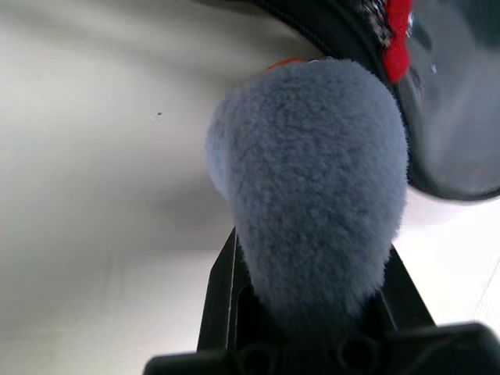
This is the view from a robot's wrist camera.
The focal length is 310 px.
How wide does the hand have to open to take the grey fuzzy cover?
1.4in.

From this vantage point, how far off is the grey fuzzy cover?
2.1in.

